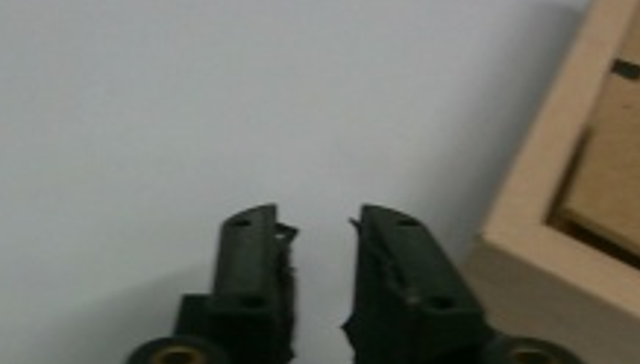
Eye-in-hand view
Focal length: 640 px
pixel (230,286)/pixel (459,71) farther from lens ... Pixel (459,71).
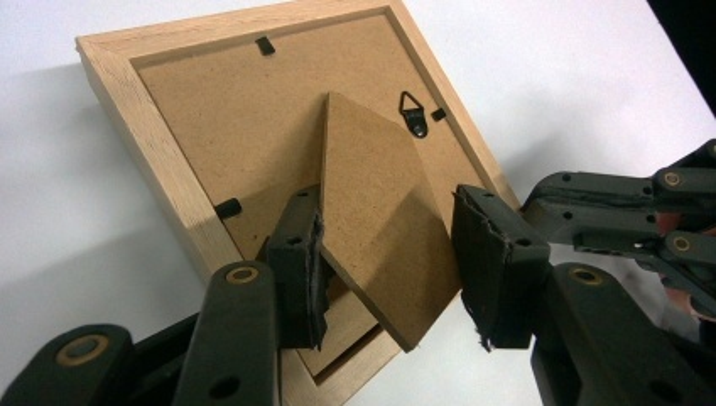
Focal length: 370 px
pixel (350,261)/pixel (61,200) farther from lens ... Pixel (61,200).
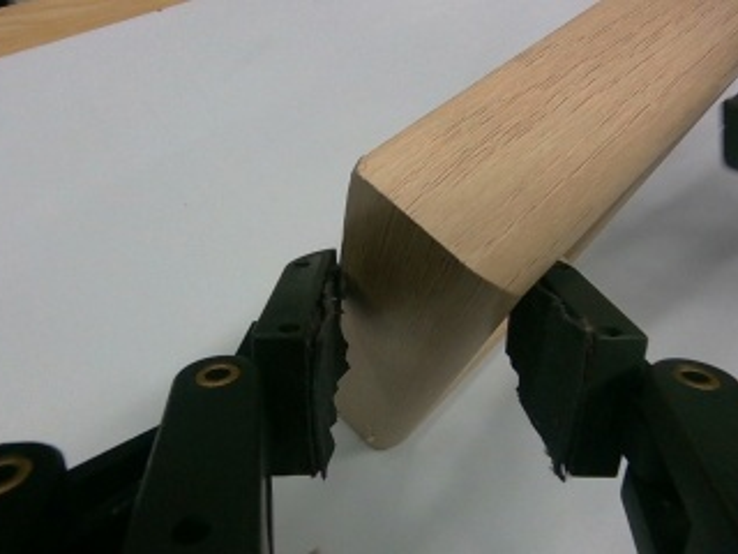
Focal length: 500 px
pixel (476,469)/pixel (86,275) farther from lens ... Pixel (86,275).
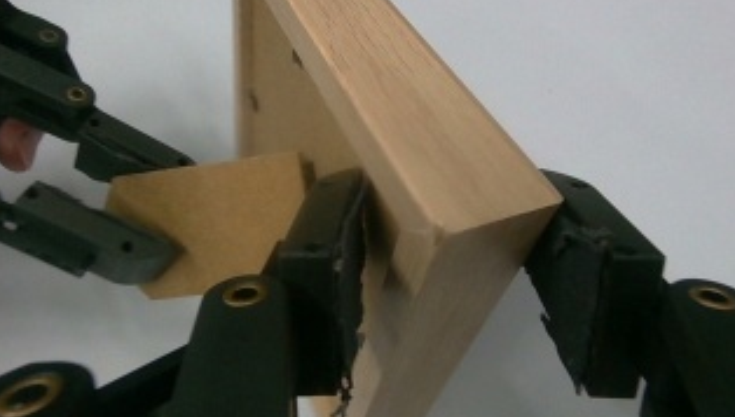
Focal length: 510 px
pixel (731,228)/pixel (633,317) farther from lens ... Pixel (731,228).
